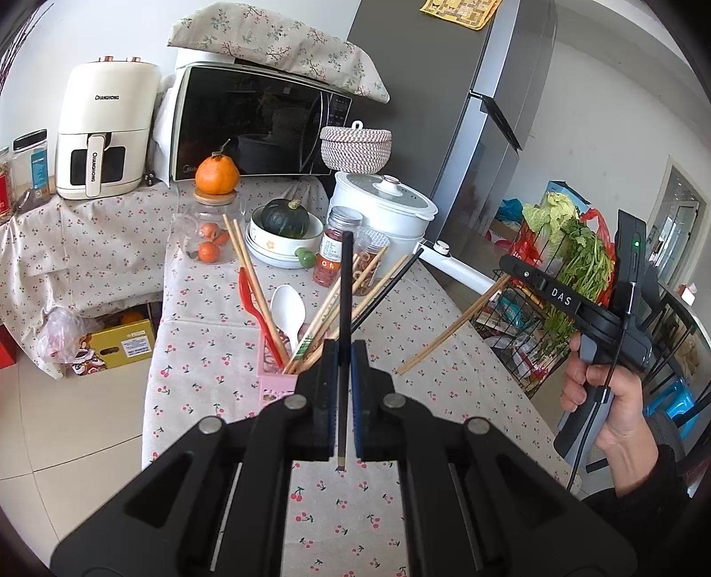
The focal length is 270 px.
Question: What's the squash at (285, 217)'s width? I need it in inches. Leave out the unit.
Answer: 3.8

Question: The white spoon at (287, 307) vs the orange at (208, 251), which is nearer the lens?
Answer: white spoon

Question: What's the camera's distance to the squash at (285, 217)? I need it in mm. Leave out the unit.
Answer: 502

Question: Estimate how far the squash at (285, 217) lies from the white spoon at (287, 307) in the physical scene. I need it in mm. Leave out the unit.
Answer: 276

